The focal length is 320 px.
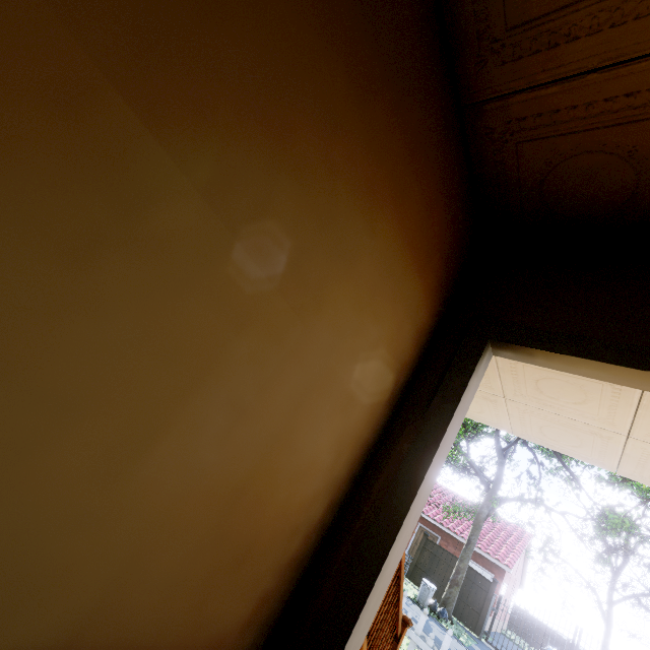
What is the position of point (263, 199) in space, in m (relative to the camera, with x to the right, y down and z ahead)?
(-0.17, -0.35, 0.91)

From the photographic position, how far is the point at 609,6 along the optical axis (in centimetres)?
108

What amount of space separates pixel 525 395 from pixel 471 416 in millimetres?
1315

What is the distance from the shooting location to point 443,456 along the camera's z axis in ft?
5.09

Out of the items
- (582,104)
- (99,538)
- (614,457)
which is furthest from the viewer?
(614,457)

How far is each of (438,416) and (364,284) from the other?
0.78 meters

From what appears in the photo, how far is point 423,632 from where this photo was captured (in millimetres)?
10289

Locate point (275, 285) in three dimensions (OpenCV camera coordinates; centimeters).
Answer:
(-15, -12, 99)

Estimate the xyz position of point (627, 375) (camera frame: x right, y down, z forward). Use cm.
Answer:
(128, 21, 138)

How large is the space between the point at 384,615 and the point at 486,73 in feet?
14.0

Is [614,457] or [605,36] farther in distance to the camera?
[614,457]

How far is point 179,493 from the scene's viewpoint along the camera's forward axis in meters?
0.89

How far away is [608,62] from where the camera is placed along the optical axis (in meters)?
1.18

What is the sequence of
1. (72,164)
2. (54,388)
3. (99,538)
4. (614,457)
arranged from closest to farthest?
(72,164), (54,388), (99,538), (614,457)

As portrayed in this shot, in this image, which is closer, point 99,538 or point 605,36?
point 99,538

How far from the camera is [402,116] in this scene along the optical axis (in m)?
1.27

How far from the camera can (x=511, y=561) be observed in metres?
20.7

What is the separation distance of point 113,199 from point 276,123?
1.58 ft

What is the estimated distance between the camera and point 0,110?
0.54 metres

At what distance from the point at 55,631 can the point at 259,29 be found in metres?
1.51

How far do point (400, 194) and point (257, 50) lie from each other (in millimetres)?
741

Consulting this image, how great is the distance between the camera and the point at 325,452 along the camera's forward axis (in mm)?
1320

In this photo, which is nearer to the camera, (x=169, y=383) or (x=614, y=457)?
(x=169, y=383)
